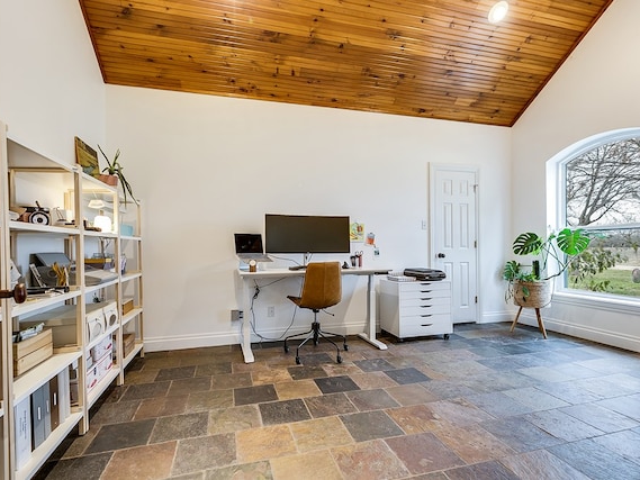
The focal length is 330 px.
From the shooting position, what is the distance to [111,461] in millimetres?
1631

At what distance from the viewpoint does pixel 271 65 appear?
3296 mm

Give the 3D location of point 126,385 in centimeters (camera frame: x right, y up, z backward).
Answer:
(-146, -109, -251)

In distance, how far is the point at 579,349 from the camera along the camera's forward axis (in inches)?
132

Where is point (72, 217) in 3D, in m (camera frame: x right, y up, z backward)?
(-1.57, 0.14, -2.11)

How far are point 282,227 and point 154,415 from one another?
1905 millimetres

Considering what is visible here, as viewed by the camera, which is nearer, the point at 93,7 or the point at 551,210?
the point at 93,7

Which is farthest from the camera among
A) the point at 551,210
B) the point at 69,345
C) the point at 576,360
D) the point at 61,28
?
the point at 551,210

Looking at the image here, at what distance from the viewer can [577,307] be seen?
12.4 ft

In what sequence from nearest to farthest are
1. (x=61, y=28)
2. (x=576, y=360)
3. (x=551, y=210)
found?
(x=61, y=28) → (x=576, y=360) → (x=551, y=210)

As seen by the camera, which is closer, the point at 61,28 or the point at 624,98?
the point at 61,28

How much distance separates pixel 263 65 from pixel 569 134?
3.48 meters

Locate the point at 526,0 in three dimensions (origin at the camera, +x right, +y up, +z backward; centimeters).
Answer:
(195, 225, -318)

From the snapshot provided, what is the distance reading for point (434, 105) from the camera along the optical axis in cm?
405

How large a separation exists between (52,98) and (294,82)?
6.86ft

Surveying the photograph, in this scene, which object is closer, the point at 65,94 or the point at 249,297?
the point at 65,94

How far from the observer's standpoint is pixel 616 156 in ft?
11.9

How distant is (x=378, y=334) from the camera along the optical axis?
3.89 m

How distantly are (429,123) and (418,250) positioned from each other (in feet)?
5.23

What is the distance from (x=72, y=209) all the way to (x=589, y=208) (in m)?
5.05

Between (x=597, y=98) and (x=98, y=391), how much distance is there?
204 inches

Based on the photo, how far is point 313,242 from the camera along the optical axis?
11.4 ft

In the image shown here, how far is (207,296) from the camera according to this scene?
3413 millimetres
